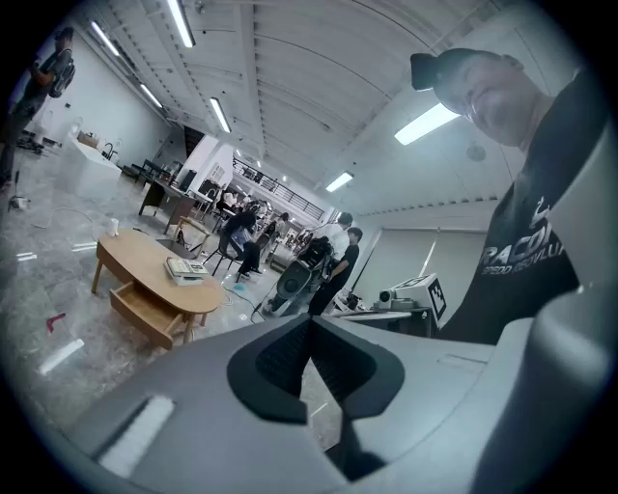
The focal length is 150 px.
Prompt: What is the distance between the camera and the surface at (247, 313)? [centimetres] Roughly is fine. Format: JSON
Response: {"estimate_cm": 158}

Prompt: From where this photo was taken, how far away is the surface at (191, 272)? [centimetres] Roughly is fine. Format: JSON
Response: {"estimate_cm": 79}

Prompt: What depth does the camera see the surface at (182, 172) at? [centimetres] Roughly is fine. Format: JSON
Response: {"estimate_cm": 364}

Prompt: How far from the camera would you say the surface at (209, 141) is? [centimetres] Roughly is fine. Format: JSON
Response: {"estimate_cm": 388}

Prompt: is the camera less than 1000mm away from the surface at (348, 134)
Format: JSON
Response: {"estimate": false}

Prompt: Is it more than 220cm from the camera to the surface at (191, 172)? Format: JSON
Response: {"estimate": true}

